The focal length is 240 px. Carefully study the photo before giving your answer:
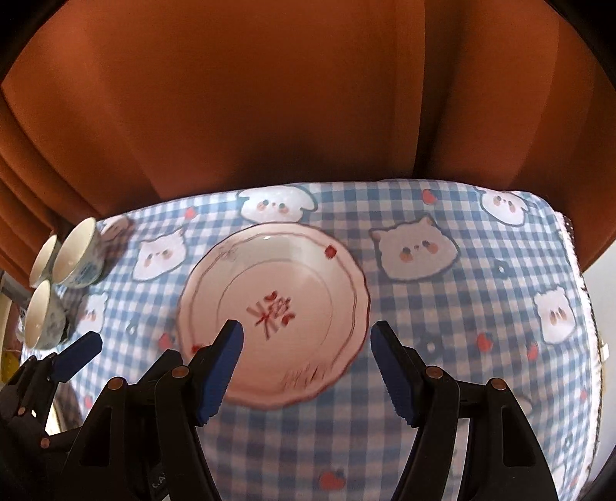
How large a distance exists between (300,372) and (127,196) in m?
0.416

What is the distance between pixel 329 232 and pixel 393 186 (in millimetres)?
106

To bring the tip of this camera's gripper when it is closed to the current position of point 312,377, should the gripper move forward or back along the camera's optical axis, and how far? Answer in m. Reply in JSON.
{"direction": "forward", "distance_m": 0.038}

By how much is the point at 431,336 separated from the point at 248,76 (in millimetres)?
318

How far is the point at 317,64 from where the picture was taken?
170 mm

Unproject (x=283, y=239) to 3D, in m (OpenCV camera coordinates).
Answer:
(-0.024, -0.025, 0.241)

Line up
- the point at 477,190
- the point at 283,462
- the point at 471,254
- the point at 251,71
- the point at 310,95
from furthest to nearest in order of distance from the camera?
1. the point at 477,190
2. the point at 471,254
3. the point at 310,95
4. the point at 251,71
5. the point at 283,462

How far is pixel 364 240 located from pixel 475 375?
19.1cm

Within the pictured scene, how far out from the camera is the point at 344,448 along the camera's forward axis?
155mm

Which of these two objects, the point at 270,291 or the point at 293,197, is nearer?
the point at 270,291

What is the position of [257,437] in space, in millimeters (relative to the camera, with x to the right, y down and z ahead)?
(-43, 154, 167)

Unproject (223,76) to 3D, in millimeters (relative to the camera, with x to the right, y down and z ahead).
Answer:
(-87, -197, 179)

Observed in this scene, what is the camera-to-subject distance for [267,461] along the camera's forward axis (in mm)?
153

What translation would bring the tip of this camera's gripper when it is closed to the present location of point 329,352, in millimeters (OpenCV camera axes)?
(18, 35, 52)

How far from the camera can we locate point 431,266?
0.772ft

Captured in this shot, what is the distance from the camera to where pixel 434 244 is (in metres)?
0.249

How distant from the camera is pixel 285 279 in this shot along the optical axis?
23.6cm

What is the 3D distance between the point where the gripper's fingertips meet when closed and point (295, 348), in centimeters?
8.3

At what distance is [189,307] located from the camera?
0.209 meters

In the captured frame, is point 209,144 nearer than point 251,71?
No

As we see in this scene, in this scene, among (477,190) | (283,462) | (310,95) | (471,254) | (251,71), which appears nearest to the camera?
(283,462)

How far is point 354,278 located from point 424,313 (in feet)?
0.271

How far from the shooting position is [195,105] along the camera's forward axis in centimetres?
20.8

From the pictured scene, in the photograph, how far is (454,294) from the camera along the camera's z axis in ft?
0.703

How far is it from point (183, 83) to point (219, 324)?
0.267 meters

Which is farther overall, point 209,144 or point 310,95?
point 209,144

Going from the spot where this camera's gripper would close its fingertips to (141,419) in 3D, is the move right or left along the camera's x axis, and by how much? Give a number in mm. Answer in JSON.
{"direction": "left", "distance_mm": 58}
